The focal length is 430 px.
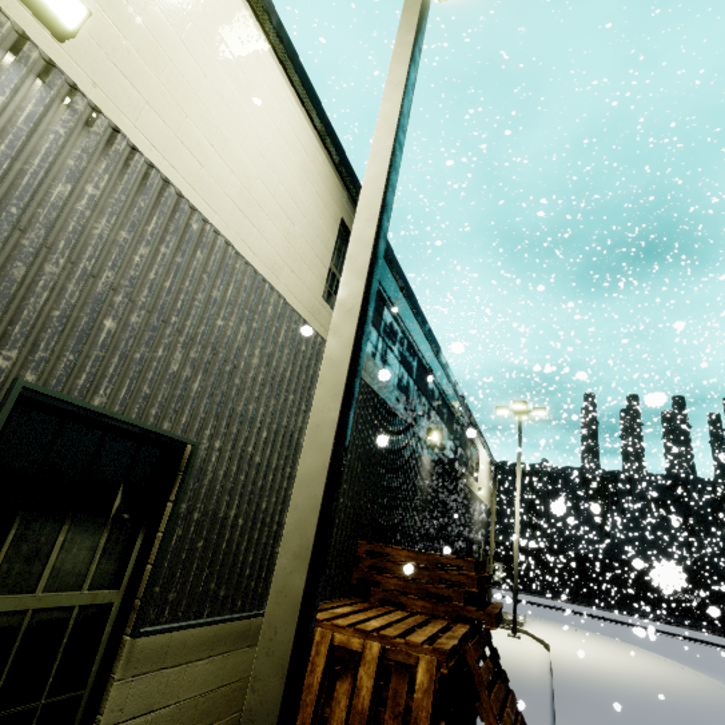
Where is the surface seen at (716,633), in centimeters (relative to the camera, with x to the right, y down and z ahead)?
(2771, 2117, 3198)

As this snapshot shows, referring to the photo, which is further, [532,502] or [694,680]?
[532,502]

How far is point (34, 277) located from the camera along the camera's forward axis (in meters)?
2.81

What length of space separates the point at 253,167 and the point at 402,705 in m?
5.80

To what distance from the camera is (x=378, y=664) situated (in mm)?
4552

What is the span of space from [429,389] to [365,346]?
980cm

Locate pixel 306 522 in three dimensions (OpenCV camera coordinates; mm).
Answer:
(-263, 766, 2073)

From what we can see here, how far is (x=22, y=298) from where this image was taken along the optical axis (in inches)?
109

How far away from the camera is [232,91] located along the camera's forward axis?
4443mm

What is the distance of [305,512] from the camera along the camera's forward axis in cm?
210

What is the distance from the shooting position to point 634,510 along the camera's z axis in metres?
52.6

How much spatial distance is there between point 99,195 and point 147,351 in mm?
1188

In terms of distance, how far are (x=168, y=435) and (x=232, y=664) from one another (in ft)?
8.65

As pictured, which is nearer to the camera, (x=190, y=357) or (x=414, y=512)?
(x=190, y=357)

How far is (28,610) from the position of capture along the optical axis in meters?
2.95

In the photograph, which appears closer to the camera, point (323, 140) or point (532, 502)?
point (323, 140)

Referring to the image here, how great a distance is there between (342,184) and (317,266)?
64.4 inches

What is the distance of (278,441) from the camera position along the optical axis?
5.21 m

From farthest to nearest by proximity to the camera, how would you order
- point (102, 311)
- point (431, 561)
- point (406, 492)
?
point (406, 492) > point (431, 561) > point (102, 311)

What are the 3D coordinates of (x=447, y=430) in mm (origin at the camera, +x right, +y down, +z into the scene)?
(2934, 2302, 14377)

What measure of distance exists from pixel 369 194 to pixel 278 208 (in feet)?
8.66

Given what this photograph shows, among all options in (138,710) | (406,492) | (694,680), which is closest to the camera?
(138,710)

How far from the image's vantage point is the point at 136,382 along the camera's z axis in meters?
3.48
